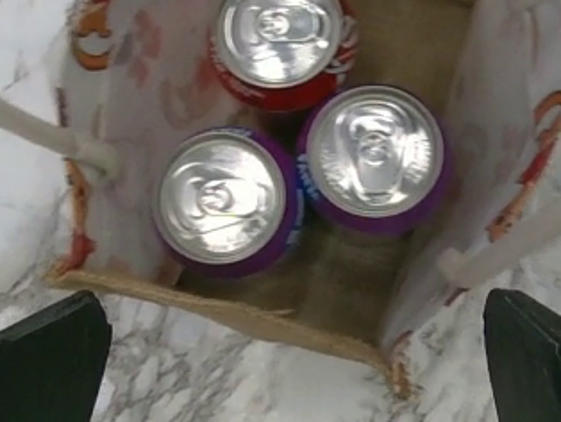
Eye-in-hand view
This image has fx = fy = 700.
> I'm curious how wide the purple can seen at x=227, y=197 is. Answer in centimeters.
6.1
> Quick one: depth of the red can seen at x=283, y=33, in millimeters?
289
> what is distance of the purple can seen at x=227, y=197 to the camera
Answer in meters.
0.284
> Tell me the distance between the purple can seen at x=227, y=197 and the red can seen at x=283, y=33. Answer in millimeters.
72
